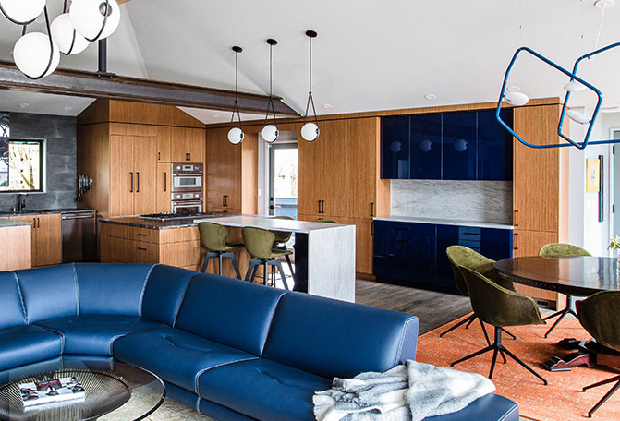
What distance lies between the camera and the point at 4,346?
3422 millimetres

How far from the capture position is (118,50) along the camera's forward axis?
23.0ft

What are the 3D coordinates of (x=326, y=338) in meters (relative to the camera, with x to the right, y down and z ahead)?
(0.08, 0.71, 3.35)

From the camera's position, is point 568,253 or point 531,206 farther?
point 531,206

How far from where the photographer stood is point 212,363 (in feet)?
10.9

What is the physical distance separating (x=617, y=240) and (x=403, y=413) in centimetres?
318

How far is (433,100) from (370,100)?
0.81 meters

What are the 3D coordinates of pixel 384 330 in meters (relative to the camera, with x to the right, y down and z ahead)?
(0.38, 0.63, 3.21)

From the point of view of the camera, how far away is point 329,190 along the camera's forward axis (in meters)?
8.56

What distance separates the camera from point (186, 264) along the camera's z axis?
710cm

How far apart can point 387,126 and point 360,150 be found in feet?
1.60

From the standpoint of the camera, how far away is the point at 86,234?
341 inches

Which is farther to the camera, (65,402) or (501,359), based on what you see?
(501,359)

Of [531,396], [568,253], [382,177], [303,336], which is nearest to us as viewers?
[303,336]

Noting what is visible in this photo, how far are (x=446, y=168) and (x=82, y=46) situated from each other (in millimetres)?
5671

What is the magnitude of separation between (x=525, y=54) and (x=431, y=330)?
107 inches

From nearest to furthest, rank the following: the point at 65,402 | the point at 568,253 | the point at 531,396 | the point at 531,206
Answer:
1. the point at 65,402
2. the point at 531,396
3. the point at 568,253
4. the point at 531,206

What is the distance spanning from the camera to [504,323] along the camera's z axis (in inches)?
170

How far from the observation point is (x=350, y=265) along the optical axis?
645 cm

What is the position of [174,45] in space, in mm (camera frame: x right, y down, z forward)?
(-1654, -2009, 6928)

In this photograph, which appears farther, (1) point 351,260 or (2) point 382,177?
(2) point 382,177

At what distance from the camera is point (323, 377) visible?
3.29 m

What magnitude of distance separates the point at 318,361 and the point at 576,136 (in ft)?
17.4
